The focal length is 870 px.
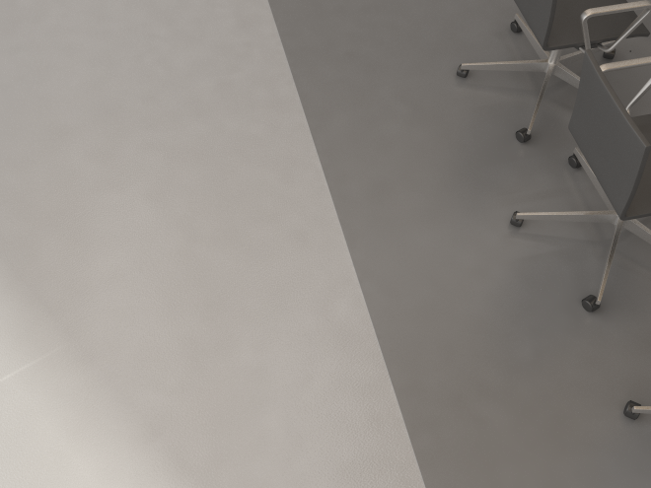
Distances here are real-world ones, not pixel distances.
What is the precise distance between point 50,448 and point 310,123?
166cm

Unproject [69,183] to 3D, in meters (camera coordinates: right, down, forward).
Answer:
(-1.01, -0.24, 3.41)

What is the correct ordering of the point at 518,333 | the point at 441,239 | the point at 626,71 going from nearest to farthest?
the point at 518,333, the point at 441,239, the point at 626,71

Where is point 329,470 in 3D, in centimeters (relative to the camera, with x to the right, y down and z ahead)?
(1, 72, 280)

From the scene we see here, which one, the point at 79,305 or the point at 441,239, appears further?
the point at 441,239

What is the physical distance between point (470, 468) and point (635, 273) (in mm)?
1031

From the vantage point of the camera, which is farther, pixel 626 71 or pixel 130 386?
pixel 626 71

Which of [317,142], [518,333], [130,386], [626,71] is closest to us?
[130,386]

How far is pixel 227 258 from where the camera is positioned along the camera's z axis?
3.25m

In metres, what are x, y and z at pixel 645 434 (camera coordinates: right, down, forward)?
(1.05, 0.62, 2.93)

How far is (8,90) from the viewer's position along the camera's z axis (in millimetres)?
3688

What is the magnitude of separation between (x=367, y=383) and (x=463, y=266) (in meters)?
0.61

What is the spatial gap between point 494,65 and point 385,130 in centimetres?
58

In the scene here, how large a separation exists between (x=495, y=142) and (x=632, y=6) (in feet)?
2.46

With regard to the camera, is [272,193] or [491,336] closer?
[491,336]

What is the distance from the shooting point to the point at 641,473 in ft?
9.35

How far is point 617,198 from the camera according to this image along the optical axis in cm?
287

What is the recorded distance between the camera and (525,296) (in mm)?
3215

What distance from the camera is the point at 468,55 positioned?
12.9 ft

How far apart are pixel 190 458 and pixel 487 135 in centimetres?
181

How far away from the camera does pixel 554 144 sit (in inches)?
144

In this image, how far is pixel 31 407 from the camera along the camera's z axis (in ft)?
9.41

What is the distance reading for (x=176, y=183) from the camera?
3439 millimetres
